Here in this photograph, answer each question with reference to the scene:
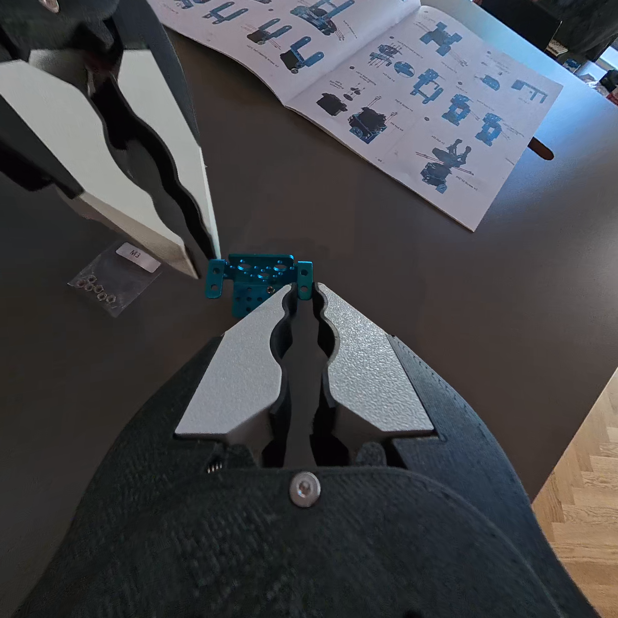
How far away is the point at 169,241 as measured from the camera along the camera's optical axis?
134 millimetres

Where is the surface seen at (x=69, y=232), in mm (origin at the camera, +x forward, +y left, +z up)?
(178, 164, 53)

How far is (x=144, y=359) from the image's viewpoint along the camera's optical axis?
0.157m

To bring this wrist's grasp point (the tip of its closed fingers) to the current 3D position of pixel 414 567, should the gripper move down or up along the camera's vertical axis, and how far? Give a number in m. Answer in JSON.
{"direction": "down", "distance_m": 0.054}

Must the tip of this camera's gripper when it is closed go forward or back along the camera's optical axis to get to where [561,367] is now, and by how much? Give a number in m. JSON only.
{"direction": "forward", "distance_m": 0.039}

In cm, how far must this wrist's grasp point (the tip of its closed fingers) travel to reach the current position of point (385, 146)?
18.3

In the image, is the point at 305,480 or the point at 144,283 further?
the point at 144,283

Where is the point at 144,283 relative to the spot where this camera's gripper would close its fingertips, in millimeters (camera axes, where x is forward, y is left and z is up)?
(20, 108, 4)

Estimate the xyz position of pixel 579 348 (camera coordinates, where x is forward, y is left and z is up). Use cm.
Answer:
(19.9, -20.8, -3.0)

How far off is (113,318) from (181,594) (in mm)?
166

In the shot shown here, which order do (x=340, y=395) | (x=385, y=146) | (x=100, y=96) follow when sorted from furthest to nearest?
(x=385, y=146)
(x=100, y=96)
(x=340, y=395)

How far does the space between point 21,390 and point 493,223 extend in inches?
14.05

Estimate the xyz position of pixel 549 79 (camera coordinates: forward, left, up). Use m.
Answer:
(0.320, -0.297, 0.283)

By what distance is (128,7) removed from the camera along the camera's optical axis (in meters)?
0.113

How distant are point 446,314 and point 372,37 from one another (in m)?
0.331

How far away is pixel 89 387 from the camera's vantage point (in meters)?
0.149

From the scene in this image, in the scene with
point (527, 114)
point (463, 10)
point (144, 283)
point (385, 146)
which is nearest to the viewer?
point (144, 283)

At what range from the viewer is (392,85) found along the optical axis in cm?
27.5

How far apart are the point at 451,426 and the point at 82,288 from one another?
212 millimetres

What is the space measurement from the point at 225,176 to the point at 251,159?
29 millimetres

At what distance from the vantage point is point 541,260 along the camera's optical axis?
0.733 feet

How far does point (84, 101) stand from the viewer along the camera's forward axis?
0.342ft

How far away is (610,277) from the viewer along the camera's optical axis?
227mm

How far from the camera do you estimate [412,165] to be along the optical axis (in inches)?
9.50

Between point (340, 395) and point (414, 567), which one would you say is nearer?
point (414, 567)

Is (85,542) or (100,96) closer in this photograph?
(85,542)

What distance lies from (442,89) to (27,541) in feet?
1.574
